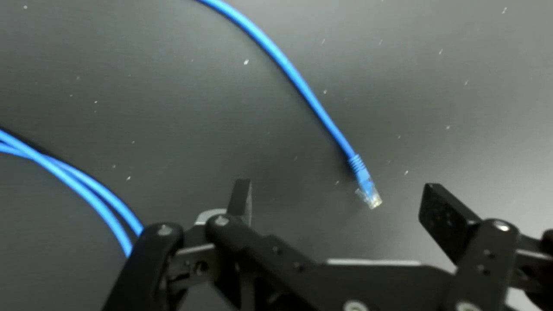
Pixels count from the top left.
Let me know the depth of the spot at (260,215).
25.8cm.

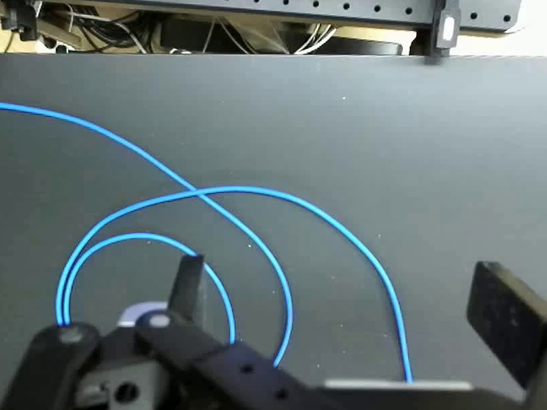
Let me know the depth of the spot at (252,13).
55.3cm.

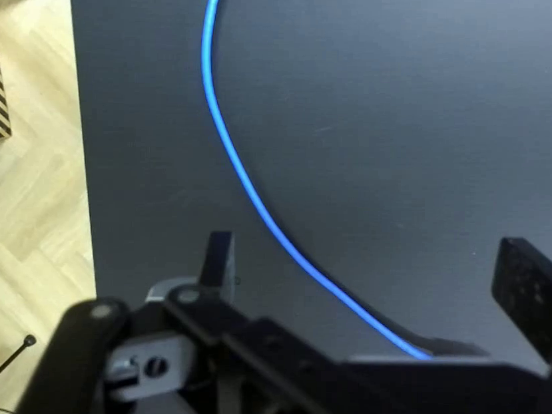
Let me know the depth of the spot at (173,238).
40.3cm.

